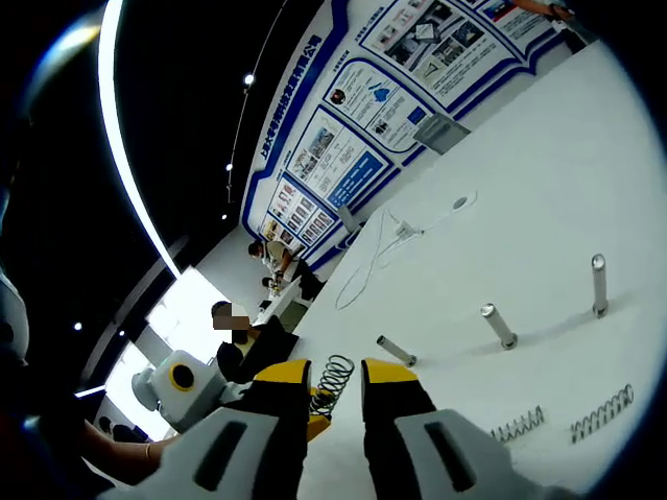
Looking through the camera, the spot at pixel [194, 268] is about 411 cm away.
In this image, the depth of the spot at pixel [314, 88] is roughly 193 cm.
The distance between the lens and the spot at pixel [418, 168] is 210 cm.
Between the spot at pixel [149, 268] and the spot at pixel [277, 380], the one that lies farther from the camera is the spot at pixel [149, 268].
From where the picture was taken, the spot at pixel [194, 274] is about 407 cm away.
